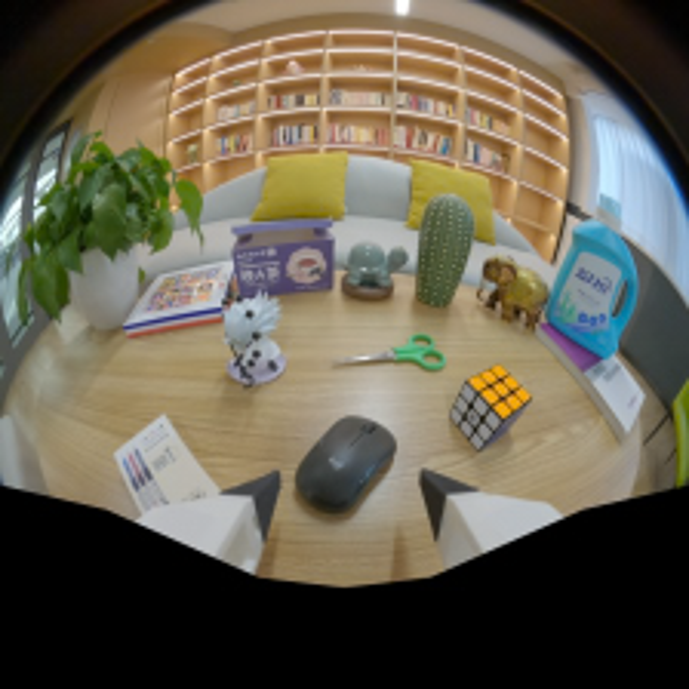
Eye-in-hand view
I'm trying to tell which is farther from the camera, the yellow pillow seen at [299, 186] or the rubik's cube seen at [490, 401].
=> the yellow pillow
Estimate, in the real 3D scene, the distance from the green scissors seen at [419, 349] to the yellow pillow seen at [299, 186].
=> 102.1 centimetres
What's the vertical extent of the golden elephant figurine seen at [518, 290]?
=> 9.4 centimetres
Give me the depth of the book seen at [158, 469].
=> 16.5 centimetres
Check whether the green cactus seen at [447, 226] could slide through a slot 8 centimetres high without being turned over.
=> no
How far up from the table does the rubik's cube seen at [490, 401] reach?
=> 5.4 centimetres
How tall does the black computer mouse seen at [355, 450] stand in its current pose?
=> 3.4 centimetres
